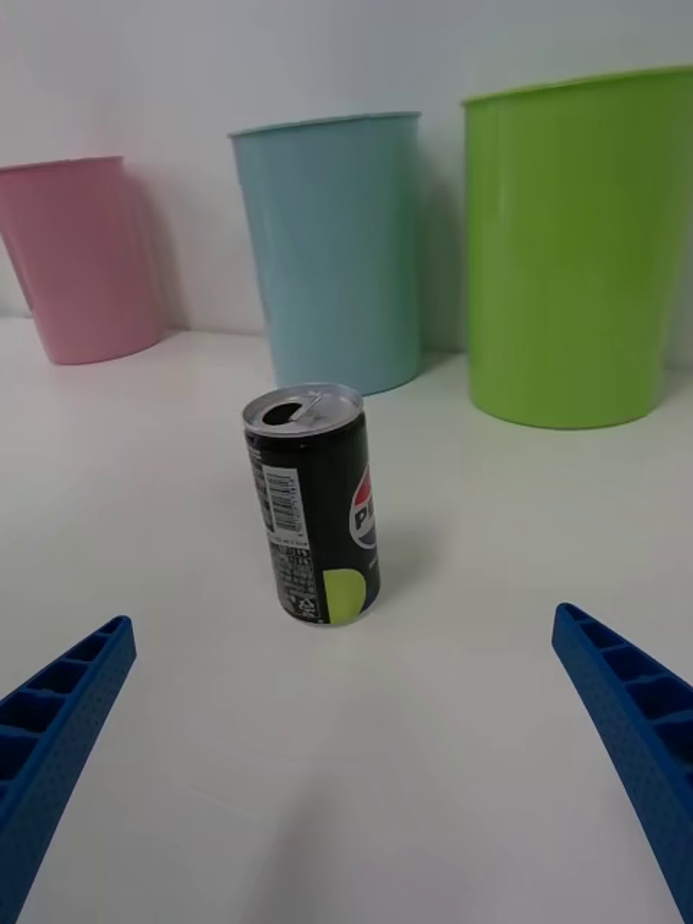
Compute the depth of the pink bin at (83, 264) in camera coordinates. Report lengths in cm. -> 65.6
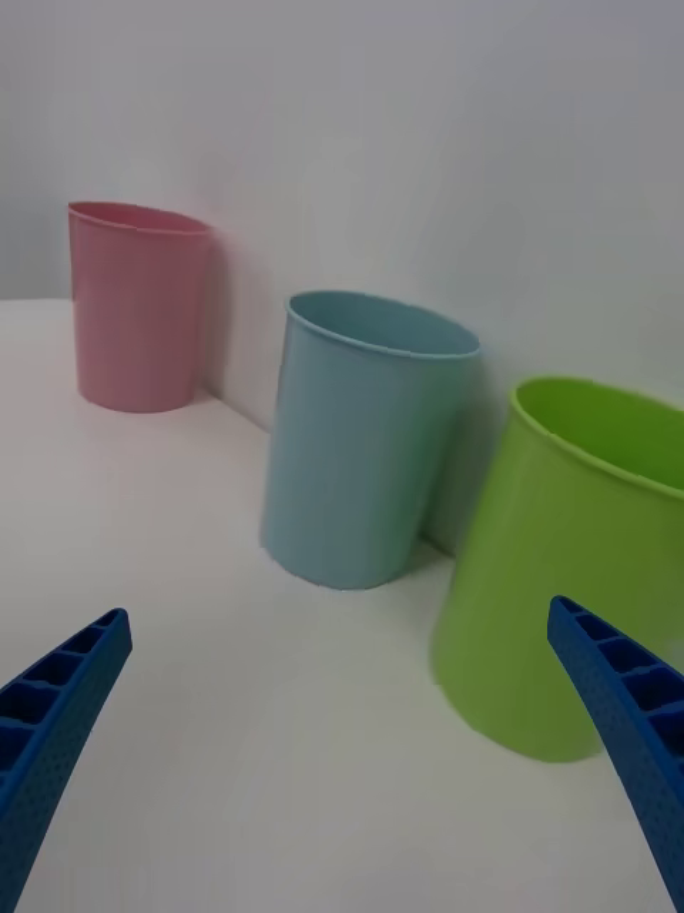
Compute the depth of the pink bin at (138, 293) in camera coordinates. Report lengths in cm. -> 62.6
